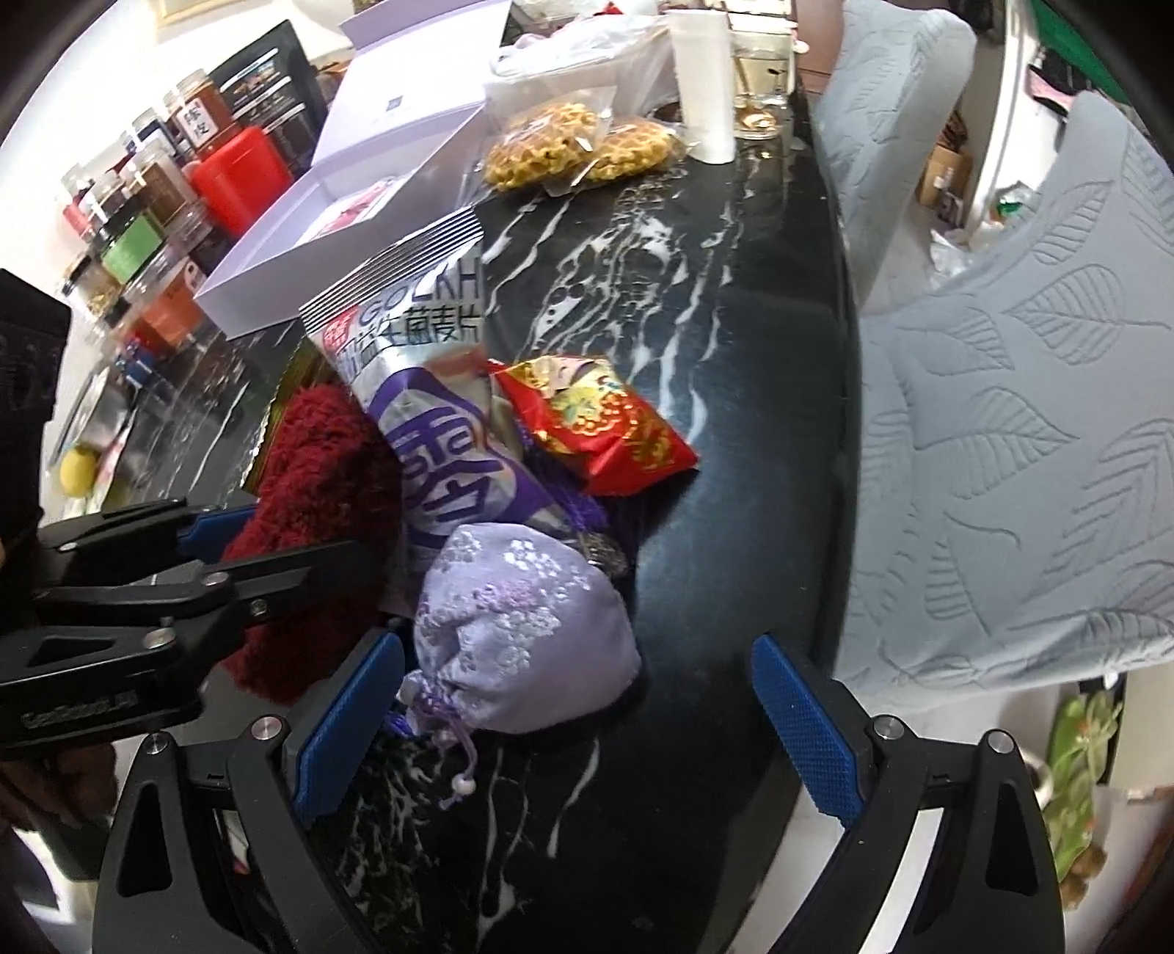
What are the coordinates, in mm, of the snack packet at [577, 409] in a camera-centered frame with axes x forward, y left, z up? (140, 0, 29)
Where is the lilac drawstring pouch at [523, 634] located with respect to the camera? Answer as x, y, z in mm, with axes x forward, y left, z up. (103, 13, -31)
